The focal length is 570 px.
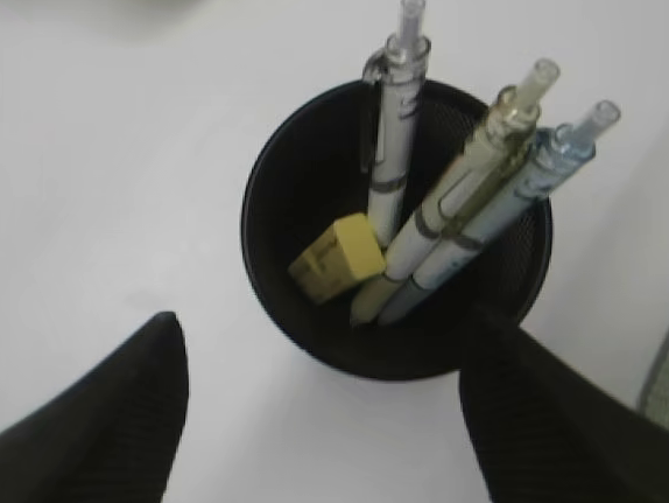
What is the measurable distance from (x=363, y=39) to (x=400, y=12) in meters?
0.02

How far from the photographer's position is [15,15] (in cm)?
23.7

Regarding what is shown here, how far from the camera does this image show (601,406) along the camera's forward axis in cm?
8.3

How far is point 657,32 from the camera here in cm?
25.7

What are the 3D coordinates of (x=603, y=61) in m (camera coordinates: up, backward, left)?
(0.085, -0.255, -0.120)

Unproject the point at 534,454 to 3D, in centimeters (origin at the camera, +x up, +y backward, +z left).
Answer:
(-3.1, -8.8, -3.0)

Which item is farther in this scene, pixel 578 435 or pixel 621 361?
pixel 621 361

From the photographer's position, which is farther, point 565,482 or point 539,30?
point 539,30

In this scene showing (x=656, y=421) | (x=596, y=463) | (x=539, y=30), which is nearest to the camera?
(x=596, y=463)

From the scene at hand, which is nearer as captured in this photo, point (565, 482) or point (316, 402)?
point (565, 482)

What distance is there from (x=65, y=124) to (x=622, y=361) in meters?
0.25

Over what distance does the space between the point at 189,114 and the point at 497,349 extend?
17.8 cm

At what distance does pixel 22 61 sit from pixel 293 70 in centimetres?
11.2

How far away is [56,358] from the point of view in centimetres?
23.7

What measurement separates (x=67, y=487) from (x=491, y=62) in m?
0.24

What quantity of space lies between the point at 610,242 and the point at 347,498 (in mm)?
152

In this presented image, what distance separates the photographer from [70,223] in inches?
9.31

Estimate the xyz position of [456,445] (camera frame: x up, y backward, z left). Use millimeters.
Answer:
(-79, -238, -50)

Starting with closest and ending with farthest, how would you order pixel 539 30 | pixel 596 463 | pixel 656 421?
1. pixel 596 463
2. pixel 656 421
3. pixel 539 30

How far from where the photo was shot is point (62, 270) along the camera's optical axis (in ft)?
0.78

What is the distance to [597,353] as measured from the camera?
239 millimetres

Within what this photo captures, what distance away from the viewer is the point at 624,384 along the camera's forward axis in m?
0.24

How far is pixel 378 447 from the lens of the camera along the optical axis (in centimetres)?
23.8
